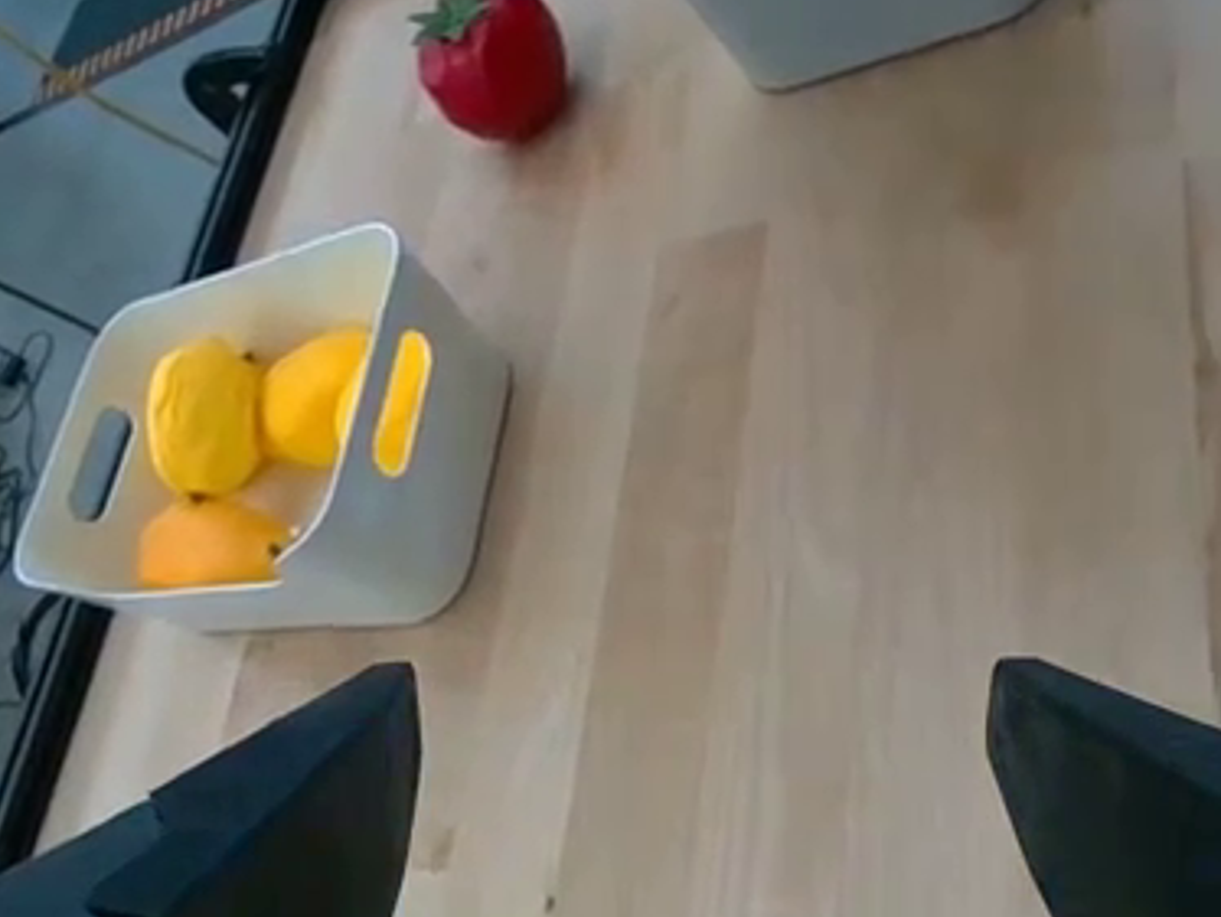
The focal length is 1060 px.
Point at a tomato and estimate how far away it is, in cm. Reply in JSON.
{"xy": [488, 40], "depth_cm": 46.5}
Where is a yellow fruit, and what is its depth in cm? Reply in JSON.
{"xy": [197, 409], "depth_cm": 43.4}
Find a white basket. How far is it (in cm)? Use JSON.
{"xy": [386, 543], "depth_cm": 37.6}
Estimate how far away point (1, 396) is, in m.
2.716
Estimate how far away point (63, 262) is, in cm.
284.7
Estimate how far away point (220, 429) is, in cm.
43.8
